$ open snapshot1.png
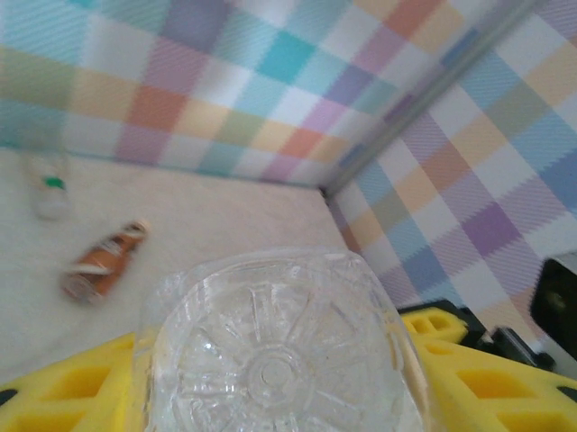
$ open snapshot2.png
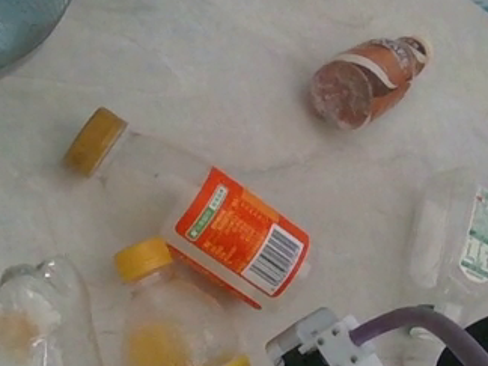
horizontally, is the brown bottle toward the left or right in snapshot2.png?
right
